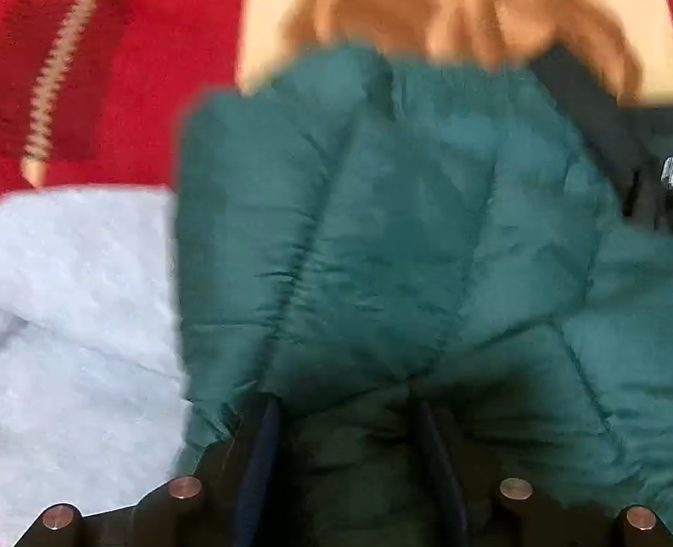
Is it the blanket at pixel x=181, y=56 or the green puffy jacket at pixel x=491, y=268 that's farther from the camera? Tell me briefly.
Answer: The blanket, by depth.
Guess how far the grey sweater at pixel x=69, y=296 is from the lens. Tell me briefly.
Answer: Around 16.1 cm.
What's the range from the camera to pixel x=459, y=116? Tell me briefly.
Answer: Approximately 16.1 cm.
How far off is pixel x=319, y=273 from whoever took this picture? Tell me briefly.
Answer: Depth: 11.9 cm.
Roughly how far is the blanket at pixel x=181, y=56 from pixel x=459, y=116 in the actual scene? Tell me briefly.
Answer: 16.6 cm or so.
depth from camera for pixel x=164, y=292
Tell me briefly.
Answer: It's 16.5 cm away.
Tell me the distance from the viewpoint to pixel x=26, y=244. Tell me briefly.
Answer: Roughly 17.1 cm.
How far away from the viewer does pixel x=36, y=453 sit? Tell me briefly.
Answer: Around 12.6 cm.
